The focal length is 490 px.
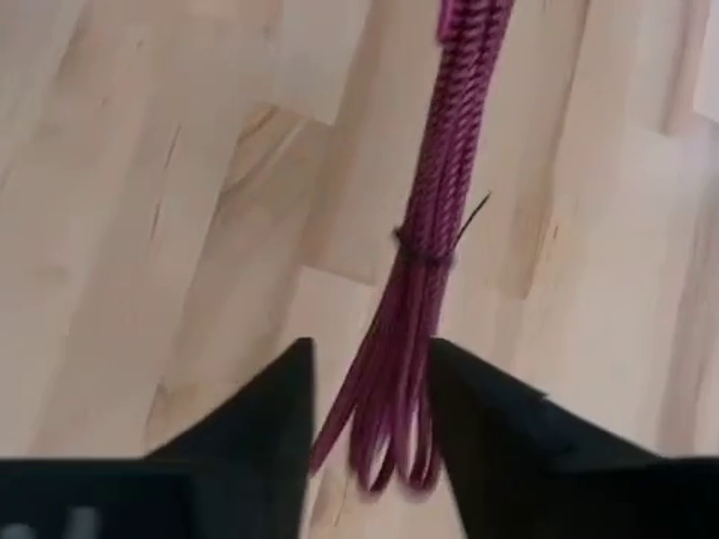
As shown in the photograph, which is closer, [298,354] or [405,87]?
[298,354]

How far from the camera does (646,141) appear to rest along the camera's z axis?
1.090 ft

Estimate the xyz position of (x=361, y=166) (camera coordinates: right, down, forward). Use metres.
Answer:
(0.001, -0.057, 0.272)

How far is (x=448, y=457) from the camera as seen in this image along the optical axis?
90 mm

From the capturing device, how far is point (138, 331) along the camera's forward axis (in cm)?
23.1

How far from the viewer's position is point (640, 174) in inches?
12.92

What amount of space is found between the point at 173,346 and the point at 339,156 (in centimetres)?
13.4

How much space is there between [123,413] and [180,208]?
0.10 metres

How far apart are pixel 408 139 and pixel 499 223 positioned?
0.243 feet

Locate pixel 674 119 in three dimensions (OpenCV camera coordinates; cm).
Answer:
(21.4, -10.3, 34.1)

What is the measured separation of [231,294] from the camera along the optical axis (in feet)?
0.80

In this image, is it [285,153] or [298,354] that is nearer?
[298,354]

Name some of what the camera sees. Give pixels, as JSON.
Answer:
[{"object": "thin black tie", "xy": [424, 246]}]

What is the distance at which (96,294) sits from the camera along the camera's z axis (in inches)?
8.92

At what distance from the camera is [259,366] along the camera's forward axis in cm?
24.7

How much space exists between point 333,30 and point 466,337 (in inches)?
7.50

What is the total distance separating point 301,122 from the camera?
264 millimetres

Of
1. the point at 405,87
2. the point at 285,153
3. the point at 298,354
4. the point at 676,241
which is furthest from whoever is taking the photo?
the point at 676,241
